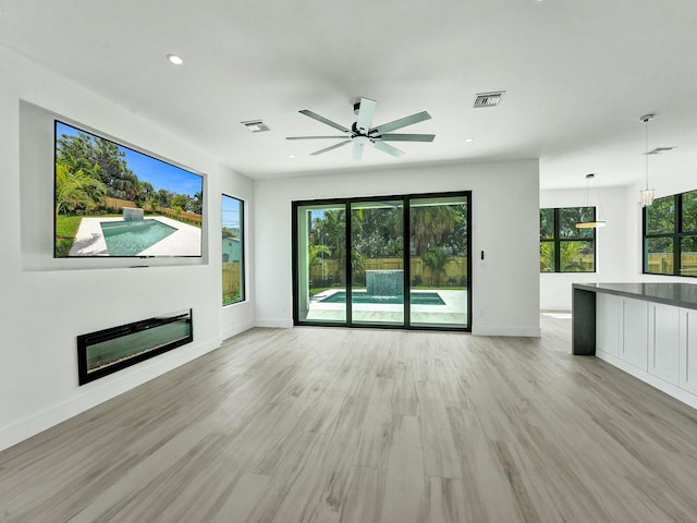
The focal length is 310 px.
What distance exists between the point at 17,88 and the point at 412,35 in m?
2.92

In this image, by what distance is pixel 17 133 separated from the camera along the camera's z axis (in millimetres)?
2299

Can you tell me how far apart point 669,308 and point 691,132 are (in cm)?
269

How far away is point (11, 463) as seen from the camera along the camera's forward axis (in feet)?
6.66

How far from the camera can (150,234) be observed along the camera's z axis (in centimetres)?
341

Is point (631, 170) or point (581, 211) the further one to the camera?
point (581, 211)

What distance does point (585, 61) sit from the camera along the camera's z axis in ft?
8.07

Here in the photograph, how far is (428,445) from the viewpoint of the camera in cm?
218

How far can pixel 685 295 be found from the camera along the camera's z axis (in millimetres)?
2951

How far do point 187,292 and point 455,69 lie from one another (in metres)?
3.85

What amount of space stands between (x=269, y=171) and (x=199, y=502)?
486 centimetres

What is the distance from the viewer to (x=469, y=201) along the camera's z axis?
5.34 metres

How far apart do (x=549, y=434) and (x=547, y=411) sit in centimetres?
40

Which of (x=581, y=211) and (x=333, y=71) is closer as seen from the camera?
(x=333, y=71)

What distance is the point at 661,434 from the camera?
230 cm

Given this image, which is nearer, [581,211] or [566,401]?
[566,401]

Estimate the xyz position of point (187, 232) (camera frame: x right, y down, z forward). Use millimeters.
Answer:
(-2061, -370, 3980)

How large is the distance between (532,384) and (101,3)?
4.62 metres

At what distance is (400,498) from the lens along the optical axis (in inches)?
67.0

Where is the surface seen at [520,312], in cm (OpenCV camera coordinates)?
(286, 85, 518)

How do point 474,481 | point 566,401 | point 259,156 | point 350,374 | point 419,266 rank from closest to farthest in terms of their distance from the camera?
point 474,481, point 566,401, point 350,374, point 259,156, point 419,266

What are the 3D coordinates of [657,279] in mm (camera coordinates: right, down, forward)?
(6526, 380, 6559)

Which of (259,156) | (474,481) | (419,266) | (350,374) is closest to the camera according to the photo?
(474,481)
